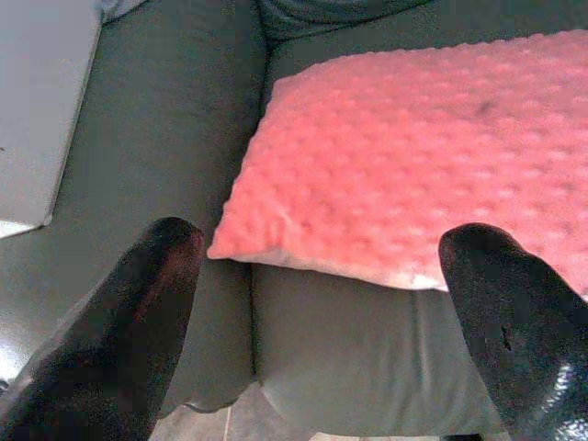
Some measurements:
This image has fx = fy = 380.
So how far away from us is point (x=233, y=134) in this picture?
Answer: Roughly 414 mm from the viewpoint.
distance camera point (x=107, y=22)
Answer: It's roughly 406 mm from the lens.
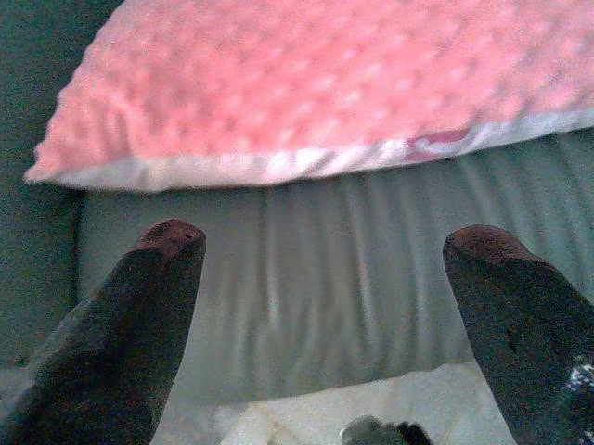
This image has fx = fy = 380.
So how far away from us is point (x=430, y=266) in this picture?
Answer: Roughly 233 mm from the viewpoint.
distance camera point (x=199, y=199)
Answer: It's roughly 277 mm from the lens.
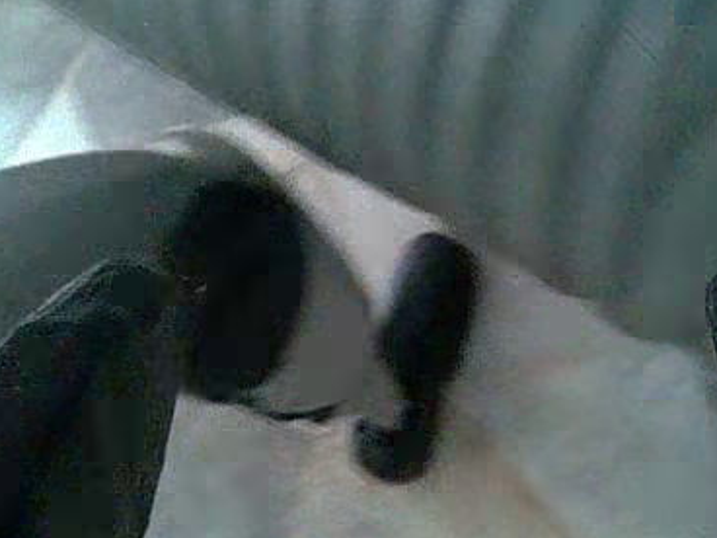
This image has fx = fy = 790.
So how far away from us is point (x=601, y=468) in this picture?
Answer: Roughly 560 mm from the viewpoint.
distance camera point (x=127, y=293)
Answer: It's roughly 87 mm from the lens.
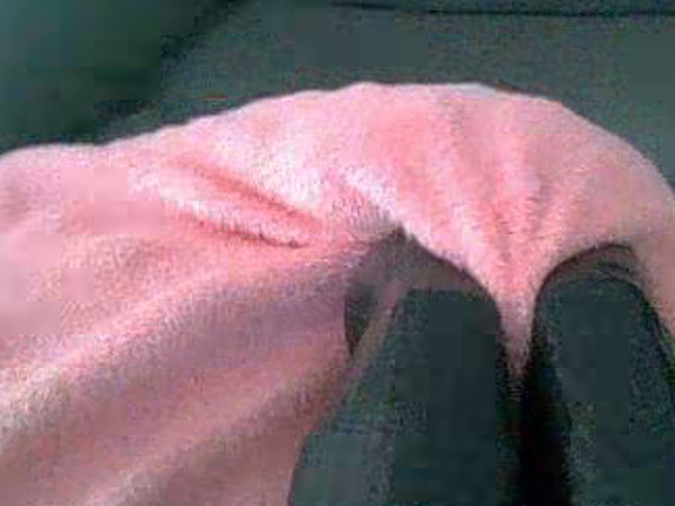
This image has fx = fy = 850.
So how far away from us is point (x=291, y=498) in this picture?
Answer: Roughly 65 mm from the viewpoint.
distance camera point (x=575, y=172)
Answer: It's roughly 88 mm from the lens.
